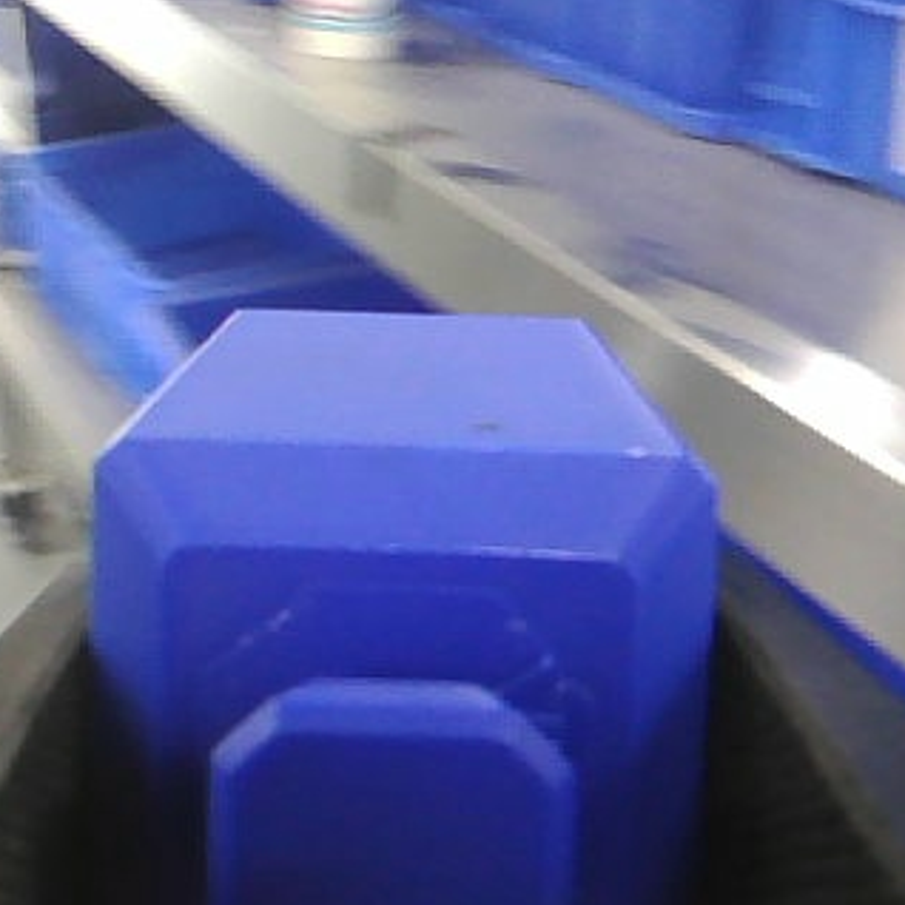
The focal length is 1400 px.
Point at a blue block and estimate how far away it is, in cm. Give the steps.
Position in the image: (405, 544)
Edges: (102, 670), (703, 681)
Span in pixels = √((703 − 102)² + (681 − 670)²) = 601 px
True span ≈ 4.3 cm
Distance = focal length × true span ÷ span in pixels = 1400 × 4.3 ÷ 601 = 10.0 cm
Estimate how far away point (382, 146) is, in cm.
65.9
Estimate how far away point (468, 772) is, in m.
0.092
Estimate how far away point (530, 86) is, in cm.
76.1
